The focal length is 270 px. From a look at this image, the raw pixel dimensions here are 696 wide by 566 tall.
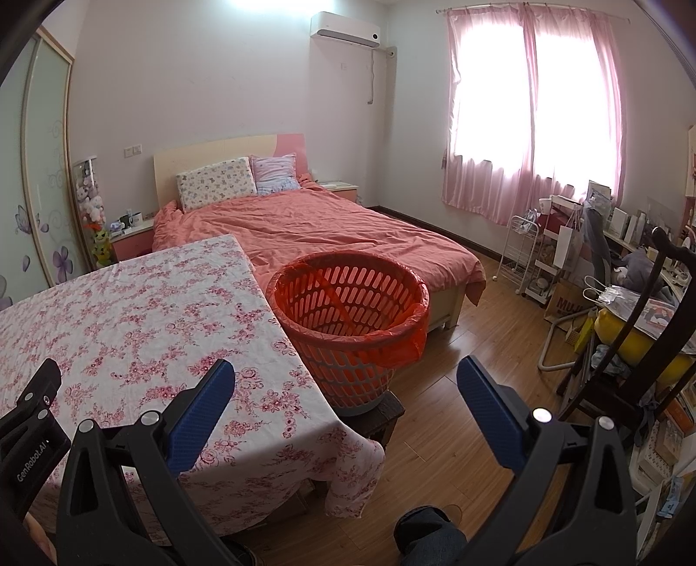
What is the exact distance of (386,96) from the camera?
2712 millimetres

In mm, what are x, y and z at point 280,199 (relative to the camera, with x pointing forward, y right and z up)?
(2018, -535, 674)

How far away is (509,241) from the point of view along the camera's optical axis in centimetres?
208.0

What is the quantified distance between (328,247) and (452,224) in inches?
74.91

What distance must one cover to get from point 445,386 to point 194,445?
120.3 cm

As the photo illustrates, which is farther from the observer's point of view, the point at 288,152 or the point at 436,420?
the point at 288,152

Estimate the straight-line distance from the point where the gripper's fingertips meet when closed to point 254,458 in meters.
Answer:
0.158

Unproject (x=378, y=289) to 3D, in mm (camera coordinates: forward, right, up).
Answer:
(579, 67, -10)

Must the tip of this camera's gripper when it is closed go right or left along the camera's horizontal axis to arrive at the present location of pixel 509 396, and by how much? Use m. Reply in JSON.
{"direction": "right", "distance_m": 0.055}

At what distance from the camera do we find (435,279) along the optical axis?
3.512 feet

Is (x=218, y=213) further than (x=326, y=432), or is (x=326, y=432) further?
(x=218, y=213)

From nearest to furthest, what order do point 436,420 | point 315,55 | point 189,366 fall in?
1. point 189,366
2. point 436,420
3. point 315,55

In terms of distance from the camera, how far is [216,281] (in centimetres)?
44.3

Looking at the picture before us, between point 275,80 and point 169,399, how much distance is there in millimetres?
2807

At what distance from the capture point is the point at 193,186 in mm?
1836

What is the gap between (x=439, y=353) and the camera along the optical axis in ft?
4.183

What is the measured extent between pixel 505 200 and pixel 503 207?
0.209 ft

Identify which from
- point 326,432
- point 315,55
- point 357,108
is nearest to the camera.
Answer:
point 326,432

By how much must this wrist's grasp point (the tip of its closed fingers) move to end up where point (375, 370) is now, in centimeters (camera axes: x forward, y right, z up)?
(26.6, 4.2, -9.5)

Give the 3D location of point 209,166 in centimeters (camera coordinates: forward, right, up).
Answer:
(190.2, -117.5, 99.5)

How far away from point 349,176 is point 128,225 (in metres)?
2.433

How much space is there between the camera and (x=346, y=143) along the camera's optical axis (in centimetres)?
279.0

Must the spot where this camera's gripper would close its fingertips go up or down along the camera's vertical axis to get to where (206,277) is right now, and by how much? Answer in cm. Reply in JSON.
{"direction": "up", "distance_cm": 4.9}

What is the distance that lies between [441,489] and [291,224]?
1.517 m

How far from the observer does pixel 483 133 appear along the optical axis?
1.957 m

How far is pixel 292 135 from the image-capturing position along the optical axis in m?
2.347

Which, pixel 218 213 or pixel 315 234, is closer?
pixel 315 234
